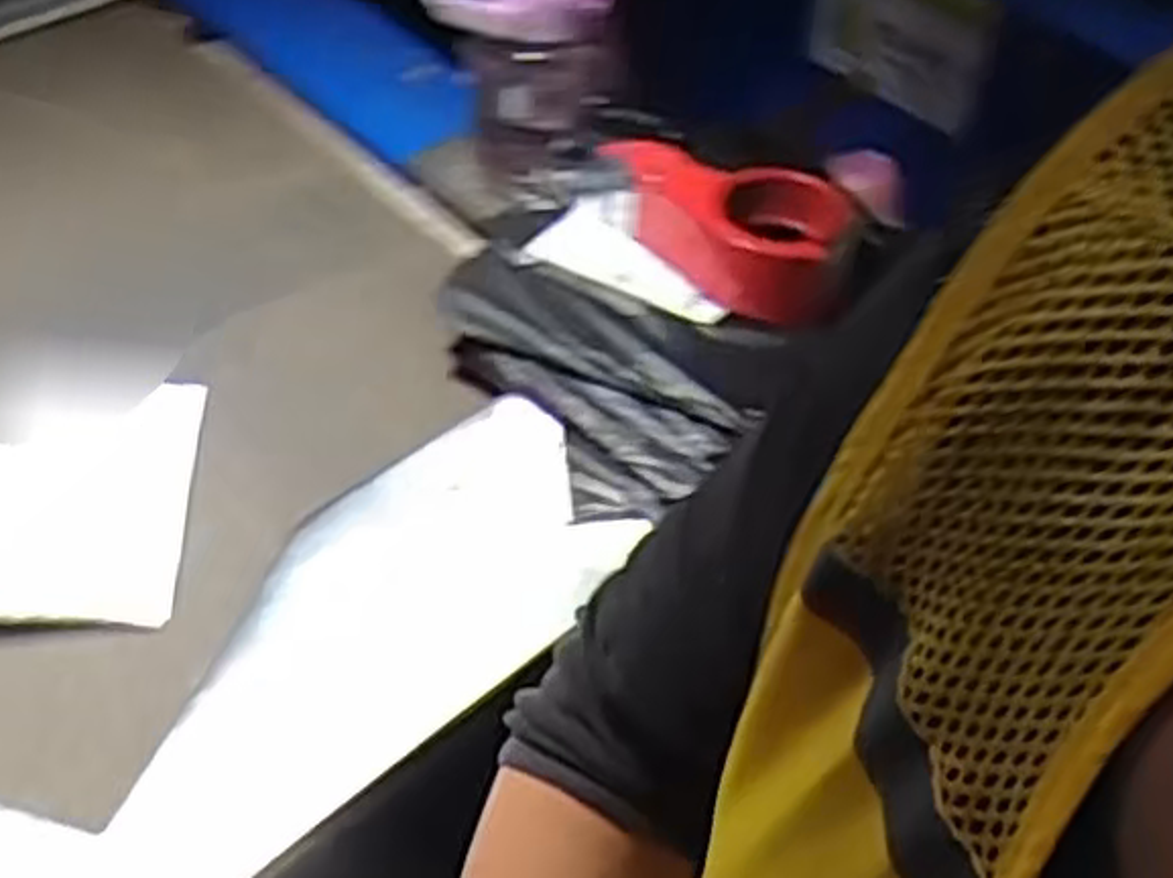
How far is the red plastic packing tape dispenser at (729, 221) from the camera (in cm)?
82.8
